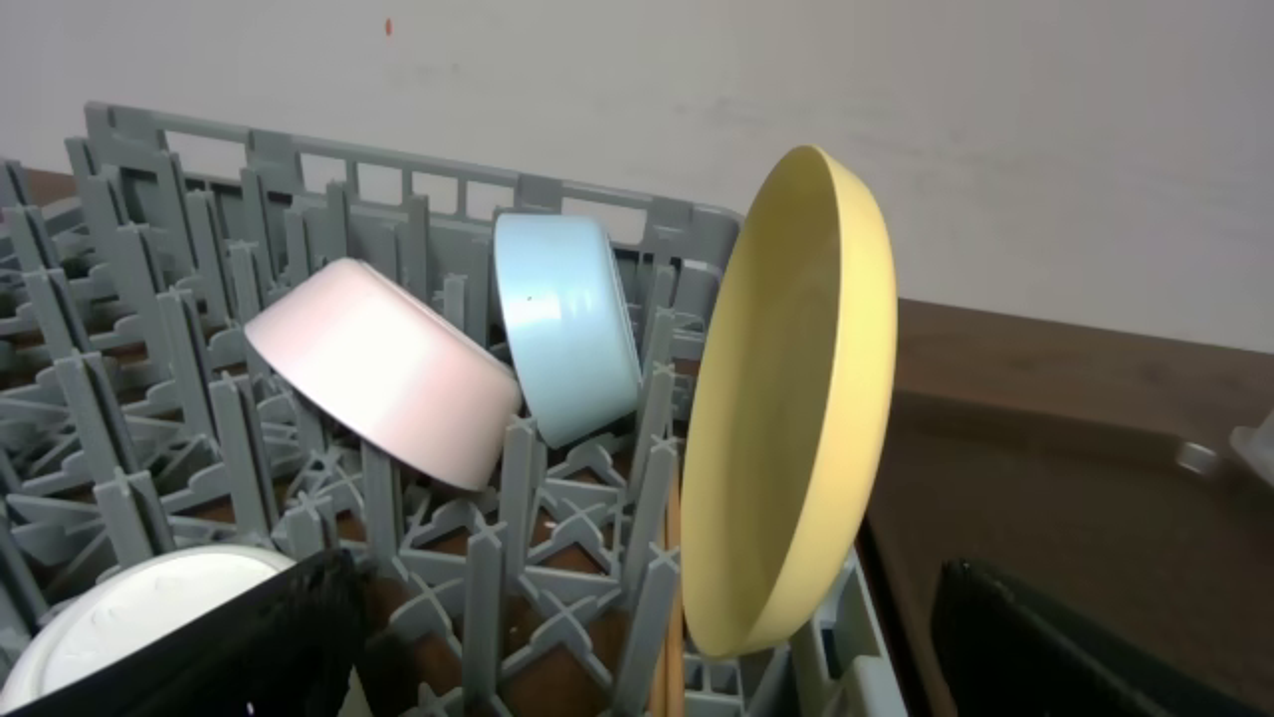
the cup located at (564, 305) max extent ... 10.1 centimetres
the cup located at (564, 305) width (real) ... 5.1 centimetres
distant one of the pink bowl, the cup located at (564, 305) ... the cup
